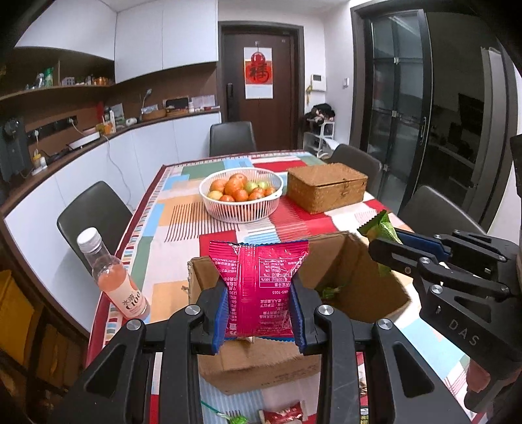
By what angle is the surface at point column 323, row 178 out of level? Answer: 2°
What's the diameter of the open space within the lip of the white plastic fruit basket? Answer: 25 centimeters
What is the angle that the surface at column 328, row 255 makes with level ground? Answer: 88°
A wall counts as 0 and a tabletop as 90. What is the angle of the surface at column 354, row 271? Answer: 2°
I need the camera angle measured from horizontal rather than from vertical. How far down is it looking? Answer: 32°
